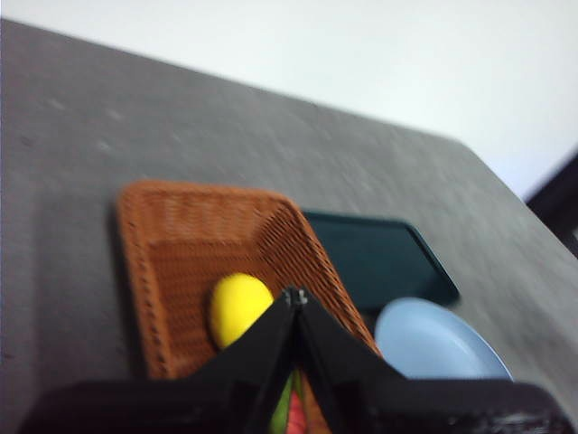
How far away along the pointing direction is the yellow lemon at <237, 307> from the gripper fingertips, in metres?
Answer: 0.170
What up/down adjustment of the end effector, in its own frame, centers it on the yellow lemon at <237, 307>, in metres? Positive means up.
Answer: -0.113
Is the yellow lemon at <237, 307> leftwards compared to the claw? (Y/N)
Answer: Y
